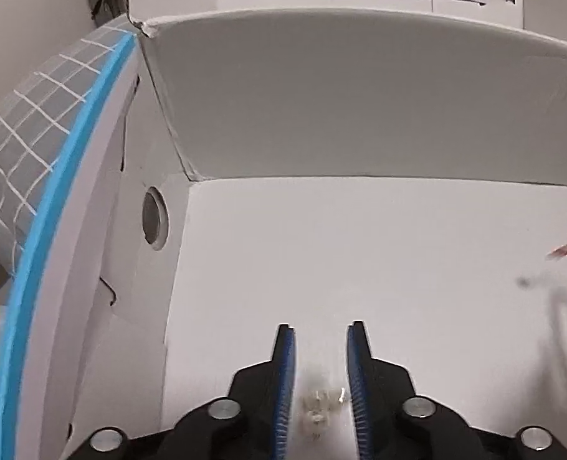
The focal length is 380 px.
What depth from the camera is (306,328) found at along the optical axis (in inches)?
7.79

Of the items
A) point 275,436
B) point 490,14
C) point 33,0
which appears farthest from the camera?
point 33,0

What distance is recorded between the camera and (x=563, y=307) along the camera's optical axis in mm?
189

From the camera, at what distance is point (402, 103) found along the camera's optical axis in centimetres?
19.6

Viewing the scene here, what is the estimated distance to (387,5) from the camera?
13.44 inches

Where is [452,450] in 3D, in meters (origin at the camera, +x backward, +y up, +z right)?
(-0.059, -0.042, 0.031)

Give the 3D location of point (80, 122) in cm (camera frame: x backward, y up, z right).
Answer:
(-12.3, 4.0, -7.5)

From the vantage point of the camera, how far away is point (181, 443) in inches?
2.59

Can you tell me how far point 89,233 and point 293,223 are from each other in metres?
0.133

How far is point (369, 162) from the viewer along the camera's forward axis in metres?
0.237

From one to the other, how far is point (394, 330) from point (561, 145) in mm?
171

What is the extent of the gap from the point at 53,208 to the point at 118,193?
0.152ft

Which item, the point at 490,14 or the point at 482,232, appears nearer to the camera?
the point at 482,232

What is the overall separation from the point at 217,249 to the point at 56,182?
12.6 cm

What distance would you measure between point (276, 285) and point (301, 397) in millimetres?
64

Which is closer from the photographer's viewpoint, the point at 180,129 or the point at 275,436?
the point at 275,436

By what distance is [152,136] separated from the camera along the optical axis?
188mm

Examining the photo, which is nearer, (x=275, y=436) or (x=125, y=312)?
(x=275, y=436)

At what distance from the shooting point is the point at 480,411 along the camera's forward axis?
0.541 feet

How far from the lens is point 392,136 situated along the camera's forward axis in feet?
0.713

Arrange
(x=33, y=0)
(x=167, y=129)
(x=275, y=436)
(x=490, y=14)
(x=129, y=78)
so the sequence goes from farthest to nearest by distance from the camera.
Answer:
(x=33, y=0) → (x=490, y=14) → (x=167, y=129) → (x=129, y=78) → (x=275, y=436)

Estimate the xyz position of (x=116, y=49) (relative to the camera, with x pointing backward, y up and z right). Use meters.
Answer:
(-0.147, 0.081, -0.076)

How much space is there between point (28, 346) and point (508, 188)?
287mm
